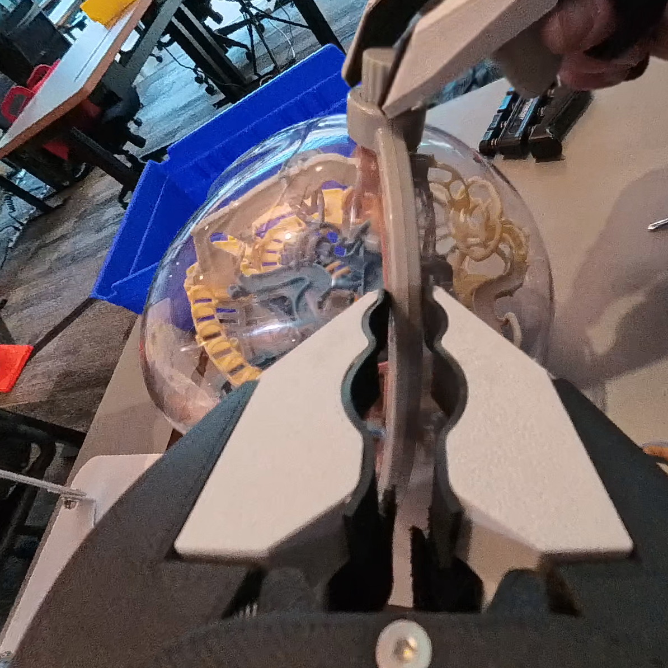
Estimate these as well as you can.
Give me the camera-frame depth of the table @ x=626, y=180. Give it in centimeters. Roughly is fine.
30 cm

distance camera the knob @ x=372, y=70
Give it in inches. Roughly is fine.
6 in

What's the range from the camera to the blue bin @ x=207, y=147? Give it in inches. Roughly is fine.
23 in

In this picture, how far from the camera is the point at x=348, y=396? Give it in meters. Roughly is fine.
0.09 m

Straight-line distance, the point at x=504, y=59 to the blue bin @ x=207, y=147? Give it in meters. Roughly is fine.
0.48 m

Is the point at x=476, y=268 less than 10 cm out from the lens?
Nope

